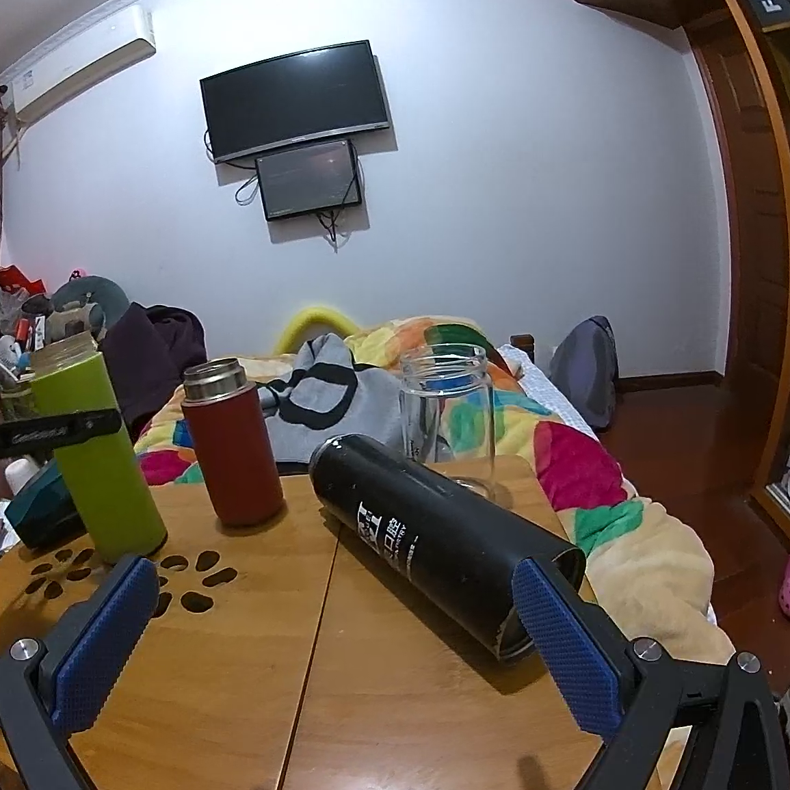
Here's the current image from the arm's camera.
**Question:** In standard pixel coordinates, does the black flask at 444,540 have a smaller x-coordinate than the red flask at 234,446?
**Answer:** no

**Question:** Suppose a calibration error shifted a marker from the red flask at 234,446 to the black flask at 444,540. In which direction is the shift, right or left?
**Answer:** right

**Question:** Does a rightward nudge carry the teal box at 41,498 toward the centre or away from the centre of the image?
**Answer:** toward the centre

